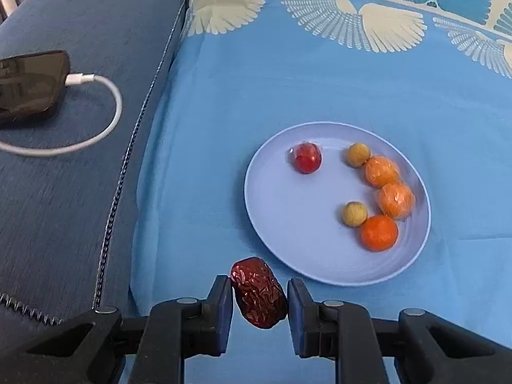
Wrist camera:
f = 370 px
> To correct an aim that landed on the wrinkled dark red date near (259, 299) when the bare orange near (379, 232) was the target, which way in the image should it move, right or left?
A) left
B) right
B
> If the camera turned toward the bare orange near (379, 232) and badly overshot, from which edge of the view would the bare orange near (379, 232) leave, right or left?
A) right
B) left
B
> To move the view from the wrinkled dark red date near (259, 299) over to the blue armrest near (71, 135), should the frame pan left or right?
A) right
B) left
B
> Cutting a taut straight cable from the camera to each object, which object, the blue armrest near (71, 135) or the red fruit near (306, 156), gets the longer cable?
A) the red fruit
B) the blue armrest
A
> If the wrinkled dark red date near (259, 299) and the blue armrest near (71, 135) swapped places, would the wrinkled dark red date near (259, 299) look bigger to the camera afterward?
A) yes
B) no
B
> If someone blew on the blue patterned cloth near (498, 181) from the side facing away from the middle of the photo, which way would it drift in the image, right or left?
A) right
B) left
B
